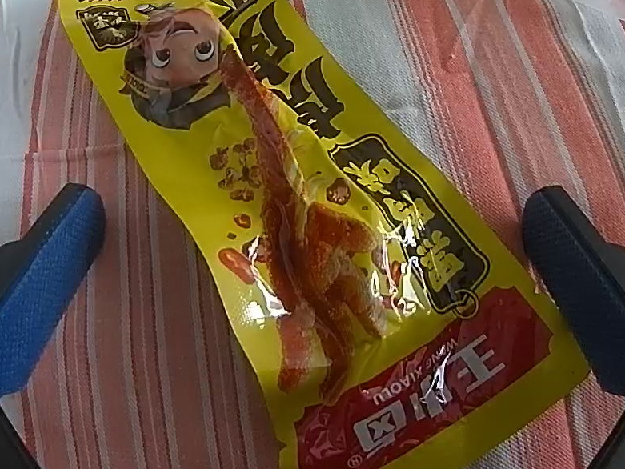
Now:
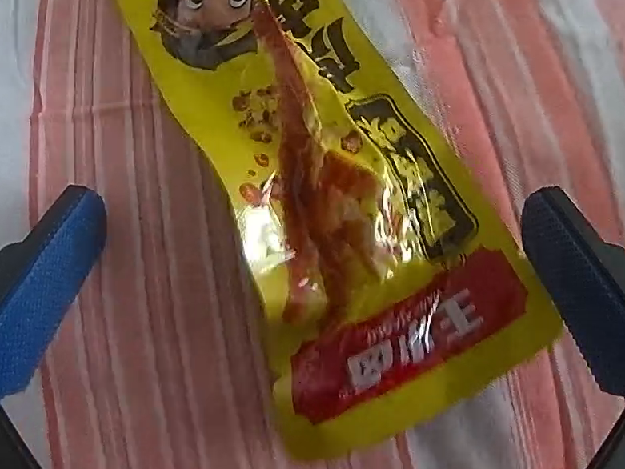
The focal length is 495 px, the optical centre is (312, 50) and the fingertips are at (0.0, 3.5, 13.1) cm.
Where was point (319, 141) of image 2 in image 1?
[302, 195]
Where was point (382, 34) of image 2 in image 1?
[389, 74]
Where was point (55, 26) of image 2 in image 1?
[54, 68]
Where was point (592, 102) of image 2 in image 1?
[620, 138]
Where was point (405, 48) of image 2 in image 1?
[415, 88]
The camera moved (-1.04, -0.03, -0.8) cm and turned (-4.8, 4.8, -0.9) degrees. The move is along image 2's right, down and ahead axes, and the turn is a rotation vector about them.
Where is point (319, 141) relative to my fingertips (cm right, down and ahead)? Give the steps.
In image 1: (302, 195)
Lens distortion: small
With the camera's turn undone = (302, 195) rotated by (4.8, -4.8, 0.9) degrees = (259, 151)
Parallax in x = 259 - 319 = -60 px
Pixels from centre = 259 - 312 = -53 px
Depth = (focal length * move right - pixels from centre * move ahead) / parallax = (495 * (-1.04) - (-53) * (-0.8)) / (-60) = (-514.8 - 42.4) / (-60) = -557.2 / (-60) = 9.3 cm
Right of the camera = (x - centre x) * depth / focal length = (319 - 312) * 9.3 / 495 = 0.1 cm
Down from the camera = (y - centre y) * depth / focal length = (141 - 50) * 9.3 / 495 = 1.7 cm
Offset = (right, down, depth) - fingertips = (0.1, 1.7, 9.3) - (0.0, 3.5, 13.1) = (0.1, -1.8, -3.8) cm
Would closing now pinch that exact spot? no
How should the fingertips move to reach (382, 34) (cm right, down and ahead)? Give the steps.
In image 1: (389, 74)
Lens distortion: small
With the camera's turn undone = (389, 74) rotated by (4.8, -4.8, 0.9) degrees = (347, 33)
Parallax in x = 347 - 382 = -35 px
Pixels from centre = 347 - 312 = 35 px
Depth = (focal length * move right - pixels from centre * move ahead) / parallax = (495 * (-1.04) - 35 * (-0.8)) / (-35) = (-514.8 - (-28)) / (-35) = -486.8 / (-35) = 13.9 cm
Right of the camera = (x - centre x) * depth / focal length = (382 - 312) * 13.9 / 495 = 2.0 cm
Down from the camera = (y - centre y) * depth / focal length = (34 - 50) * 13.9 / 495 = -0.4 cm
Offset = (right, down, depth) - fingertips = (2.0, -0.4, 13.9) - (0.0, 3.5, 13.1) = (2.0, -3.9, 0.8) cm
Would closing now pinch that exact spot? no
